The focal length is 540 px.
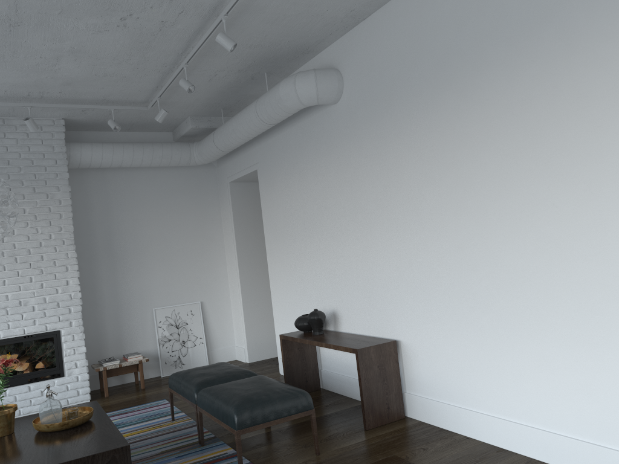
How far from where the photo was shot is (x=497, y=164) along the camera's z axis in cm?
333

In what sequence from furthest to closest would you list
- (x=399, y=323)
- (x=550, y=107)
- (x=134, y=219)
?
(x=134, y=219), (x=399, y=323), (x=550, y=107)

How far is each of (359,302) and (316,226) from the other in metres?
0.95

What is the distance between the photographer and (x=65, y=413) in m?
3.66

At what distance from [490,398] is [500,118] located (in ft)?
5.93

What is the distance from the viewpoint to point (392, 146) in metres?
4.19

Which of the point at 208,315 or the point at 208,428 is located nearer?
the point at 208,428

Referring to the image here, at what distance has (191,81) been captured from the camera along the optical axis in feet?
17.6

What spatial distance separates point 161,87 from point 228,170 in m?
1.92

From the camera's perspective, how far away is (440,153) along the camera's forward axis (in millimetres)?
3740

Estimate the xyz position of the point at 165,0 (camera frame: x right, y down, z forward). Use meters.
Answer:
(-0.99, -1.59, 3.67)

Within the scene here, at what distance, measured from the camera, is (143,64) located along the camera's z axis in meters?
4.80

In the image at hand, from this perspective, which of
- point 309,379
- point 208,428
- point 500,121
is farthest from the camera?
point 309,379

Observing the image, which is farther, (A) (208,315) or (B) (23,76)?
(A) (208,315)

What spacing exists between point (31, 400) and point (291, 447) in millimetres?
3398

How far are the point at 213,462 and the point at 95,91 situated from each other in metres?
3.71

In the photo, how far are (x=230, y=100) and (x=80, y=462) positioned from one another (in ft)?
14.0

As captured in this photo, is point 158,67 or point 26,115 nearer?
point 158,67

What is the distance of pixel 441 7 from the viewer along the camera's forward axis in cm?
362

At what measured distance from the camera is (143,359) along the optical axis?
6385mm

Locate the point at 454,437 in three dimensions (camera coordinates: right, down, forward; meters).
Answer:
(1.01, 1.43, 3.73)

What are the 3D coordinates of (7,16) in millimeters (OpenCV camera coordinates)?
(-2057, -1468, 3652)

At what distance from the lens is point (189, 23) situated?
13.4 feet
